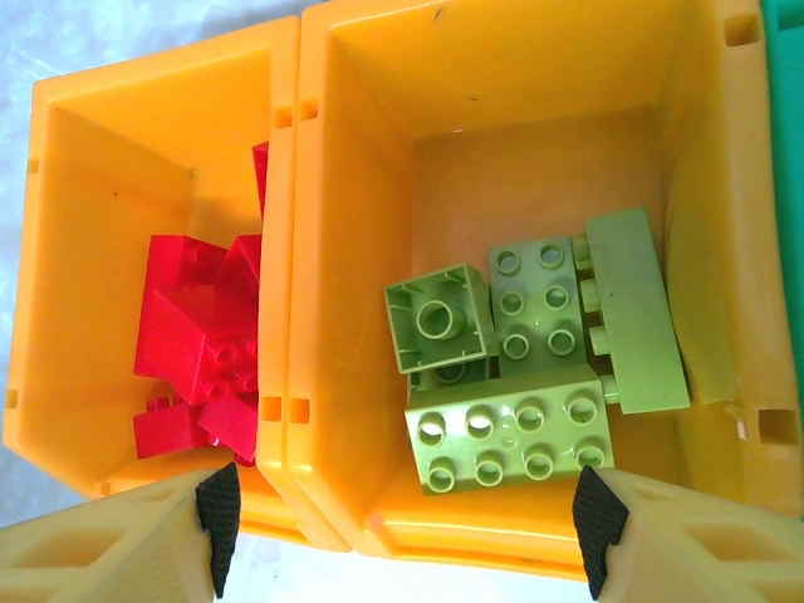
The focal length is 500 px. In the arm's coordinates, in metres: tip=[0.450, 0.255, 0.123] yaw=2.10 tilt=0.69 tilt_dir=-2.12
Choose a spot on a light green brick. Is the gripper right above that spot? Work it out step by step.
Light green brick: pixel (440, 314)
Spot straight below the gripper: (483, 445)
Offset right in the image ≈ -0.015 m
Offset up in the image ≈ 0.044 m
Image right, in the arm's axes = (cos(yaw), sin(yaw)) = (cos(2.10), sin(2.10)) = (-0.505, 0.863)
Image up, in the arm's axes = (-sin(yaw), cos(yaw)) = (-0.863, -0.505)
Move = offset right · image right + offset up · image up = -0.015 · (-0.505, 0.863) + 0.044 · (-0.863, -0.505) = (-0.030, -0.035) m
Goal = tip + move = (0.450, 0.255) + (-0.030, -0.035) = (0.420, 0.220) m
Length of the move = √((-0.030)² + (-0.035)²) = 0.046 m
Lined up (within 0.02 m)? 0.046 ≥ 0.02, so no
